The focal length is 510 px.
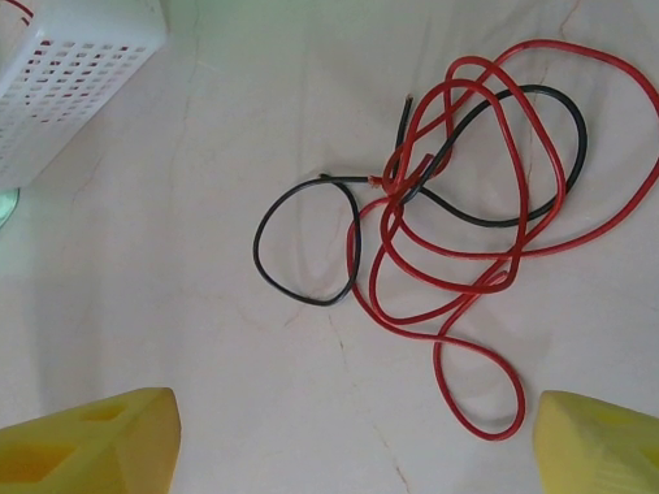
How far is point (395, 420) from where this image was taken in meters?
0.27

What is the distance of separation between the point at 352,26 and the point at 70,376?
421mm

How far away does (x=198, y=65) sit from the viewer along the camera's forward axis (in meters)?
0.37

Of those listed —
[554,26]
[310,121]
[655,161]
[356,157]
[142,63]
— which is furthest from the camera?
[142,63]

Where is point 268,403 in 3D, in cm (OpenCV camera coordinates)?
(-3.9, 10.0, 33.0)

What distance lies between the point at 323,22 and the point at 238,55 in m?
0.07

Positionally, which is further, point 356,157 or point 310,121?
point 310,121

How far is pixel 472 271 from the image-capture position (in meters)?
0.24

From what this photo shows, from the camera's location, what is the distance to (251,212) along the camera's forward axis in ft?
1.10

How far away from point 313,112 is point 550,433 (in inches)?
9.65

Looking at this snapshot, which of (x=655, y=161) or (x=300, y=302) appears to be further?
(x=300, y=302)

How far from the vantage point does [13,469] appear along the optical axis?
0.245 ft

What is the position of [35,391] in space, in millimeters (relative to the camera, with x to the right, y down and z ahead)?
(-310, 153, 552)

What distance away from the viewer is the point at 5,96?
13.28 inches

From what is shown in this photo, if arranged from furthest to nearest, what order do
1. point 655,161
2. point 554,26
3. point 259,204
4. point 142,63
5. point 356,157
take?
point 142,63, point 259,204, point 356,157, point 554,26, point 655,161

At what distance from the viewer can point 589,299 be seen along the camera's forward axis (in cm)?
20.8

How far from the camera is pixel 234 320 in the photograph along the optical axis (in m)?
0.35

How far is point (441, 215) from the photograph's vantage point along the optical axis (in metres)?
0.25

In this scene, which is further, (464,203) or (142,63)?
(142,63)

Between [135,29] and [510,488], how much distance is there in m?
0.36

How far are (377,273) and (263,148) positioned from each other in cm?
11.6

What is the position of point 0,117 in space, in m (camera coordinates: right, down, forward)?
(-0.231, -0.091, 0.362)

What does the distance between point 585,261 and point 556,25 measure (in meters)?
0.10
